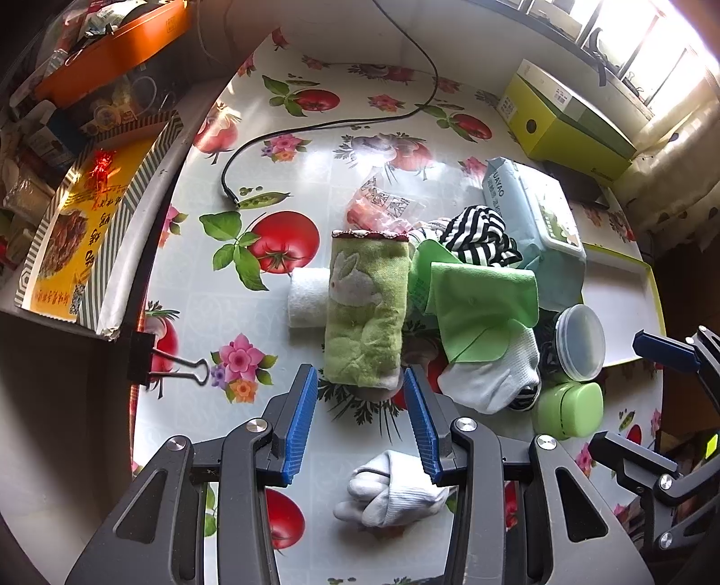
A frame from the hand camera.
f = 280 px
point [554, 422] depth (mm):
185
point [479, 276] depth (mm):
183
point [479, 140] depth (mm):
340
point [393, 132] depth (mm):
317
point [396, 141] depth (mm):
311
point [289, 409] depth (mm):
89
